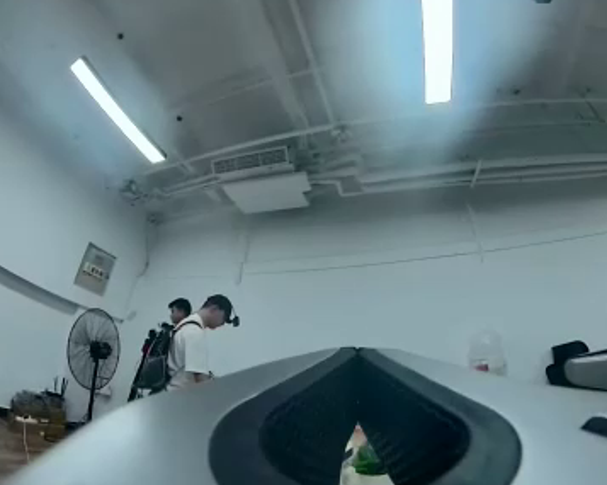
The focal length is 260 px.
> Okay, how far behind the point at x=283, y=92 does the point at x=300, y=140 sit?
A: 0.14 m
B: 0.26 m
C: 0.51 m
C
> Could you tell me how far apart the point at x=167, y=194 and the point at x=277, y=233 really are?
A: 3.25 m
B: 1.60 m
B
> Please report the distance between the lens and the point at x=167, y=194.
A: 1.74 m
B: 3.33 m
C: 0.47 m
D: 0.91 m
B
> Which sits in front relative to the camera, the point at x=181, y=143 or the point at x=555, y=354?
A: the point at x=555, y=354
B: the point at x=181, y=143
A
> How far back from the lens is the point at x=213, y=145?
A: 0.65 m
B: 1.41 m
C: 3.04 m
C
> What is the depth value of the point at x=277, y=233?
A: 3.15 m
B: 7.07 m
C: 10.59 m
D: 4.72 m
A
